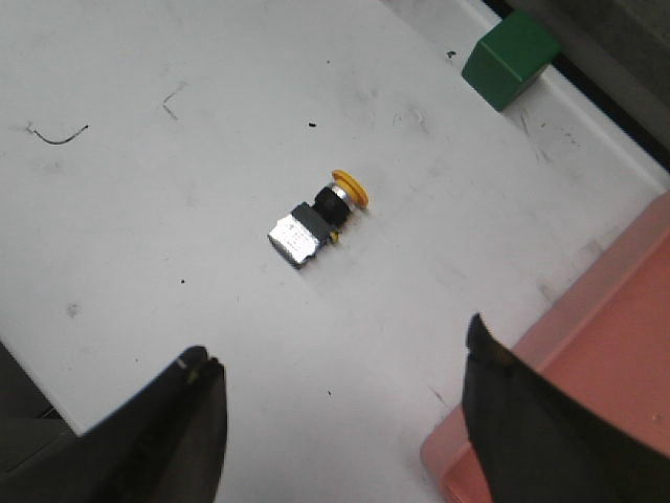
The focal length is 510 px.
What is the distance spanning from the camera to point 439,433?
1.153ft

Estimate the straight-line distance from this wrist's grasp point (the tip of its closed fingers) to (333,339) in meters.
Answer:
0.278

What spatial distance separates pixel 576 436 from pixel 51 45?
1.585 feet

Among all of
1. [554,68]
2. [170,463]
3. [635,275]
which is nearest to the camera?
[170,463]

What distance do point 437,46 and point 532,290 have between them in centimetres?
22.0

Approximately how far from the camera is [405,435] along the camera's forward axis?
378mm

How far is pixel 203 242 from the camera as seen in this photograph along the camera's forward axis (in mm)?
402

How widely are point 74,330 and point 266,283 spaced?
0.470 feet

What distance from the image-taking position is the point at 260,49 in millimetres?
440

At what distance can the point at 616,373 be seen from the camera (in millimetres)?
388

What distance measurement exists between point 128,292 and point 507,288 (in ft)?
0.953

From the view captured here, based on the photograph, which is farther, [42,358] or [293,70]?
[293,70]

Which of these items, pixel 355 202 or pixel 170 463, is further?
pixel 355 202

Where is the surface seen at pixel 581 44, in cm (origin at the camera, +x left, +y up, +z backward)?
(-19.6, 15.3, -40.8)

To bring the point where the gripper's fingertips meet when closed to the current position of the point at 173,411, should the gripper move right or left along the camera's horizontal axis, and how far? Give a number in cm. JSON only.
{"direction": "left", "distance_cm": 2.9}

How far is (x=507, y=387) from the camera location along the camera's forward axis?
9.0 cm

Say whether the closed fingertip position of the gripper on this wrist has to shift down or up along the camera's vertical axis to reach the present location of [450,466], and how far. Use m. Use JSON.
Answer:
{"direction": "down", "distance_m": 0.091}

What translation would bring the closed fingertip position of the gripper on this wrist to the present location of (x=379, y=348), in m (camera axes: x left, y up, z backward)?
(-0.033, -0.051, -0.274)

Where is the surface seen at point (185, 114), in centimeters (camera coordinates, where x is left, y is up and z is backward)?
(11.9, 10.2, -42.4)

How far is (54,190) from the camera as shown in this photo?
0.405 meters

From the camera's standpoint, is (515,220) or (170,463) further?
(515,220)

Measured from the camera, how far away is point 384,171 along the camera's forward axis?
42.3 centimetres

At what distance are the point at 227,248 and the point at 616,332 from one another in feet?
0.996

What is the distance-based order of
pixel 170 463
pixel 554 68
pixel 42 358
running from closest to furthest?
pixel 170 463 → pixel 42 358 → pixel 554 68

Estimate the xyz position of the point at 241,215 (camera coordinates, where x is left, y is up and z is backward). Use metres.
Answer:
(0.072, 0.019, -0.409)

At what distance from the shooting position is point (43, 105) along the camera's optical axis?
1.375 feet

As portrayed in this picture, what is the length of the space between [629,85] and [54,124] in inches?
17.75
